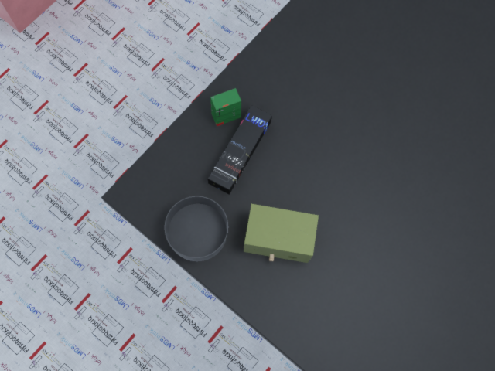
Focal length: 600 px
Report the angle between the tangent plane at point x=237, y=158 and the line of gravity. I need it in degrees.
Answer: 90°
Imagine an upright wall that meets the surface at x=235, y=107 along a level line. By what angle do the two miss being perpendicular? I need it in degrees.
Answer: 89°
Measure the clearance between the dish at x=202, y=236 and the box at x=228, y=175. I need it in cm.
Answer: 3.6 centimetres
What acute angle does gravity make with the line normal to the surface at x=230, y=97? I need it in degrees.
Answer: 0°
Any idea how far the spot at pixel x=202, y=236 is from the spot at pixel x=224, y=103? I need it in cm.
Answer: 25.1 centimetres
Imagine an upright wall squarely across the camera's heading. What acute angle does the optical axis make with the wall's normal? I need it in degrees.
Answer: 72°
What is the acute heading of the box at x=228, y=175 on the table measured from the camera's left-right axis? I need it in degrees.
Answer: 62°
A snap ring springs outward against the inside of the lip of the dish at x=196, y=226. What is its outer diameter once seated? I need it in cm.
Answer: 11.3 centimetres
